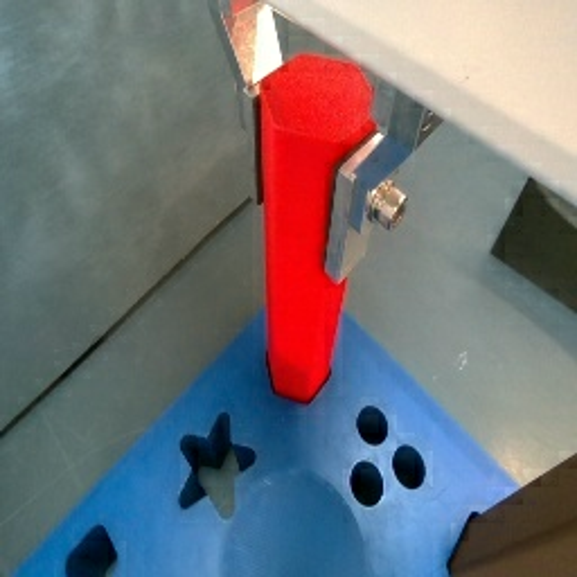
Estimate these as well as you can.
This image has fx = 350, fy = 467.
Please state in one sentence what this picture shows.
A metal gripper holds a red hexagonal rod upright at a blue board that has shaped holes cut into it.
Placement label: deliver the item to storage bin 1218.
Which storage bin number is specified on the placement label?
1218
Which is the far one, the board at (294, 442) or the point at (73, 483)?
The point at (73, 483).
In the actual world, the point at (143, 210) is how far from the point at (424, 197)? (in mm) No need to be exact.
Around 285 millimeters, point to point.
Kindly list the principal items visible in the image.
Red rod, metal gripper fingers, blue board, dark objects, pale panel
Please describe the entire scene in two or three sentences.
A red hexagonal rod stands between two metal gripper fingers, with its lower end at a blue board. The board has a star-shaped hole, a group of three round holes and other cut-outs, and it rests on a grey surface. Dark objects are partly visible at the right side, and a pale panel crosses the upper right corner.
